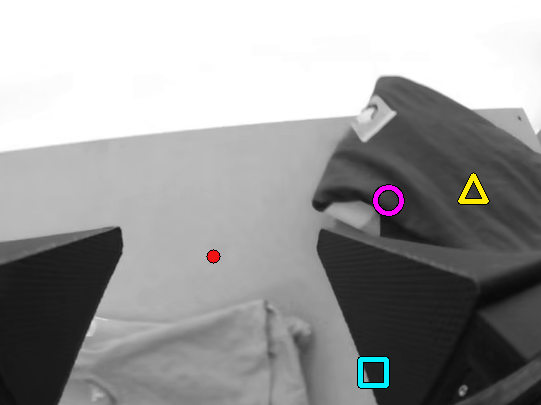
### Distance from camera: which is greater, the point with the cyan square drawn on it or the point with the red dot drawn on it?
point with the red dot drawn on it

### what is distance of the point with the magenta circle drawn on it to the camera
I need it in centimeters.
25.3

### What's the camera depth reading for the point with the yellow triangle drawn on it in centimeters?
24.1

